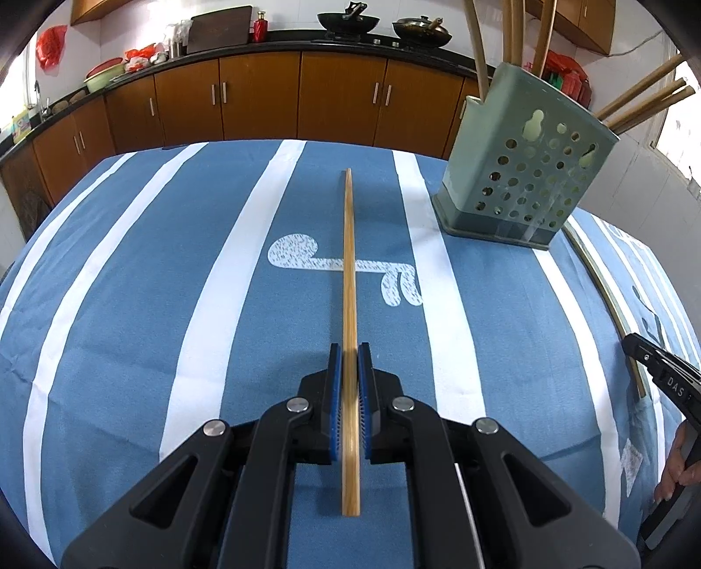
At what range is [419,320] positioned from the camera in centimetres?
15.2

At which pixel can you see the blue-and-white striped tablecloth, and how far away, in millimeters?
(154, 285), 142 millimeters

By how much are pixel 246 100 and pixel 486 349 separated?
136.1 centimetres

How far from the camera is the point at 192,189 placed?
0.211 meters

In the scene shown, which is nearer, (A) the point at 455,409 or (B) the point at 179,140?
(A) the point at 455,409

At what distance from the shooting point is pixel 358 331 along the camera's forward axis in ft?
0.468

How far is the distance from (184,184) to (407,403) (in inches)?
10.44

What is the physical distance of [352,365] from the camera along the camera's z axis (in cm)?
11.7

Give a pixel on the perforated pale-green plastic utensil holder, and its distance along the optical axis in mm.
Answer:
[522, 175], 162 mm

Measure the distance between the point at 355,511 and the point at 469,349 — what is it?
0.106 metres

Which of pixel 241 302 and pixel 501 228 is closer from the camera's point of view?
pixel 241 302

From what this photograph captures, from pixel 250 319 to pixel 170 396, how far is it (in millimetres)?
62

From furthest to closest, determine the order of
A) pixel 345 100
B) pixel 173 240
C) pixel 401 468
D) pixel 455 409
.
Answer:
1. pixel 345 100
2. pixel 173 240
3. pixel 455 409
4. pixel 401 468

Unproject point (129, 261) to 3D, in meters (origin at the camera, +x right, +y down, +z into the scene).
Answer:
(-0.163, -0.017, 0.150)

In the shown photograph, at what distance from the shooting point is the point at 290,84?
0.955 meters

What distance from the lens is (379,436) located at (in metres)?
0.065

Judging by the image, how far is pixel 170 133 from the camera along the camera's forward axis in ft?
3.379

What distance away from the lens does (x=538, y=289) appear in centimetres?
18.4

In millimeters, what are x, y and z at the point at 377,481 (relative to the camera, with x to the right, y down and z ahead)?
(12, 86, 94)
